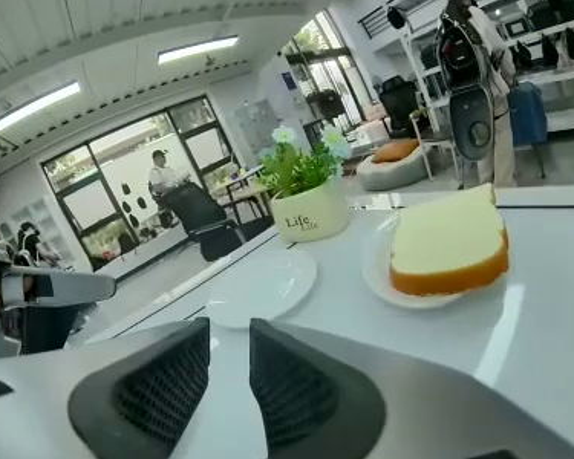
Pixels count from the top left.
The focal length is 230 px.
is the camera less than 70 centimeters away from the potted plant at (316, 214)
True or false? true
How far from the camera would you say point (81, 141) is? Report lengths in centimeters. 279.3
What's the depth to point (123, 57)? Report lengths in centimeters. 194.9
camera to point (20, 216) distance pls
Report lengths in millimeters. 2038
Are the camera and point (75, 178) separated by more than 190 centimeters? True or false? true
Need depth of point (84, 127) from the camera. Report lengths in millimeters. 2644
